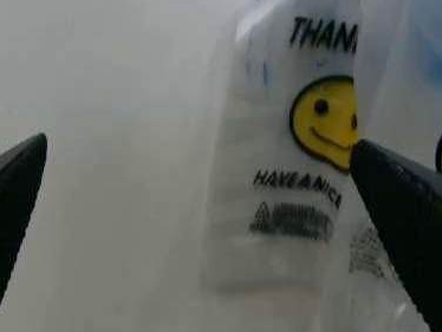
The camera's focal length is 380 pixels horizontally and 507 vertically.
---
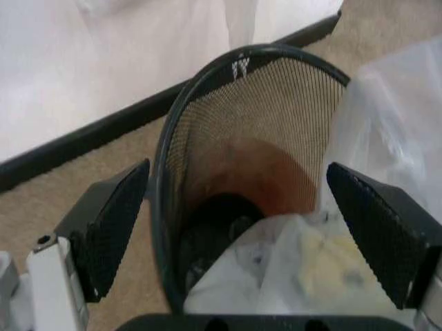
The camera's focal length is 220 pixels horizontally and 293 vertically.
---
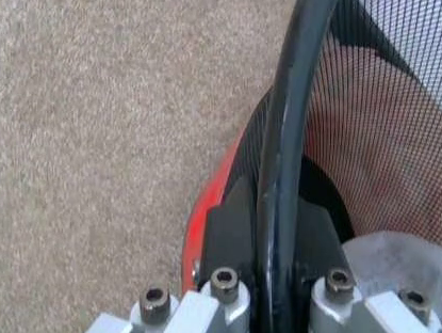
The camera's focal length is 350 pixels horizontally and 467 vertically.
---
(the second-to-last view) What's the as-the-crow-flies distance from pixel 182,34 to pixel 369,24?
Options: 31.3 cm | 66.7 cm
66.7 cm

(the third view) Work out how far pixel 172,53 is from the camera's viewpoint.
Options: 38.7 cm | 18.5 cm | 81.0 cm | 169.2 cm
38.7 cm

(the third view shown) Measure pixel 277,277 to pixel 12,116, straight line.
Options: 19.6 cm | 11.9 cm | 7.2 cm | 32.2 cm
32.2 cm

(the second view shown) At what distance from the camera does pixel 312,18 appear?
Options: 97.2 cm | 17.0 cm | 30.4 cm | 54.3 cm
54.3 cm

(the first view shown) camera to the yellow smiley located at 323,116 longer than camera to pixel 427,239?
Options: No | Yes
Yes

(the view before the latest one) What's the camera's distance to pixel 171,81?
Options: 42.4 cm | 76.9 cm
42.4 cm

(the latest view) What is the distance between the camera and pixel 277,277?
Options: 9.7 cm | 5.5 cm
9.7 cm

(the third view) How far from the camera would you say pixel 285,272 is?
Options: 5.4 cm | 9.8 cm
9.8 cm

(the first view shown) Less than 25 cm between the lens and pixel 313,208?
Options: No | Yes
No

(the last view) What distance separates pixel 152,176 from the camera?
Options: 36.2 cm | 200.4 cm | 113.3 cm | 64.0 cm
36.2 cm

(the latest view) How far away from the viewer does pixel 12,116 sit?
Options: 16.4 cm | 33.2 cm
33.2 cm

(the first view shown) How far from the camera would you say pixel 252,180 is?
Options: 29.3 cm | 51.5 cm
51.5 cm

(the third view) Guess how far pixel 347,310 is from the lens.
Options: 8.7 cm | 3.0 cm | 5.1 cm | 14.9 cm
8.7 cm

